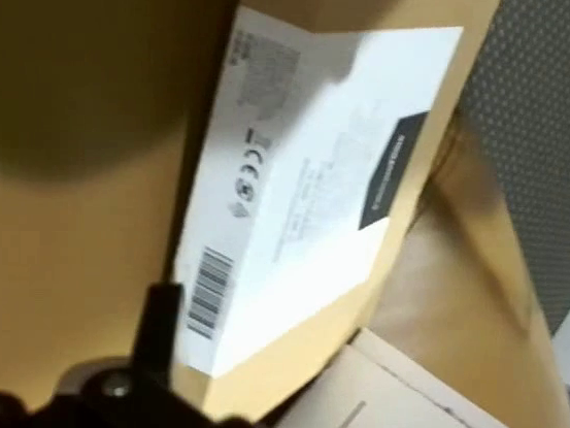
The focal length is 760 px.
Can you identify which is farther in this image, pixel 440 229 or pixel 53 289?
pixel 440 229

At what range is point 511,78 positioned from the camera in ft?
4.401

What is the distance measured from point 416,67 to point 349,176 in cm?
5.2

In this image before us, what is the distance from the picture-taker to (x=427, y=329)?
0.469 metres

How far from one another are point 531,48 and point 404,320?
1033mm

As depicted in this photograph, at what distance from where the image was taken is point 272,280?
27.9 centimetres

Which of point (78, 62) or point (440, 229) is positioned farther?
point (440, 229)

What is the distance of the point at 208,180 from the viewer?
0.836ft

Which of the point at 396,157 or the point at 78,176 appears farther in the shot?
the point at 396,157

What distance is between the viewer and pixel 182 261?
263 mm

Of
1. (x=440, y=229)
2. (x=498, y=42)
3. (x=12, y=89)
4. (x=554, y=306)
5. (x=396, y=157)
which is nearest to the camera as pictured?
(x=12, y=89)

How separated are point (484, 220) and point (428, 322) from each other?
81mm

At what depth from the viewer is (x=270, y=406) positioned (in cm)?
33.8

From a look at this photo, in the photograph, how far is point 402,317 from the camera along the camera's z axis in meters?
0.450

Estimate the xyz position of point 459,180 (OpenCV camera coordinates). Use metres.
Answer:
(0.106, -0.020, 0.470)

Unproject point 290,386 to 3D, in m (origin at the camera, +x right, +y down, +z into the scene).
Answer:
(0.002, 0.080, 0.350)

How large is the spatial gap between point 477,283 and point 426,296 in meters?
0.057

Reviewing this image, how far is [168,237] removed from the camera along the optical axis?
0.286 m

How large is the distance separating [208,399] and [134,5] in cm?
14.0

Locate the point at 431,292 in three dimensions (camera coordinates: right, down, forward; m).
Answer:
(0.089, 0.048, 0.464)

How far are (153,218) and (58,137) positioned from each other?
5.2 cm

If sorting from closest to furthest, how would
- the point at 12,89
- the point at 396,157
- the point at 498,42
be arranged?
1. the point at 12,89
2. the point at 396,157
3. the point at 498,42

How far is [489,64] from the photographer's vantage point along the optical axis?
4.213 ft
